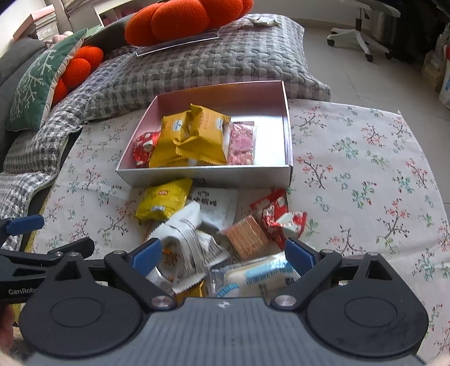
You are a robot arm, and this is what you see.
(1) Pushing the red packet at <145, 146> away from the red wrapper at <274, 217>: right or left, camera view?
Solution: left
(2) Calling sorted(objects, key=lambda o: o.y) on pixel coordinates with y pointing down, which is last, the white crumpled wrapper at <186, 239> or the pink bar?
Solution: the white crumpled wrapper
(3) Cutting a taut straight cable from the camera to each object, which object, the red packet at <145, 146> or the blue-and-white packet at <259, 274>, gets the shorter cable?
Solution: the blue-and-white packet
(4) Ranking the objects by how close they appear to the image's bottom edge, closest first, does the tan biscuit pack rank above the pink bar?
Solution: yes
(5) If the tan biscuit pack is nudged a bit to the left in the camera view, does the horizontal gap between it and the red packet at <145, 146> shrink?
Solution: yes
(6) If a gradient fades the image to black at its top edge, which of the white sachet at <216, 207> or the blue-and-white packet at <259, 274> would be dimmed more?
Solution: the white sachet
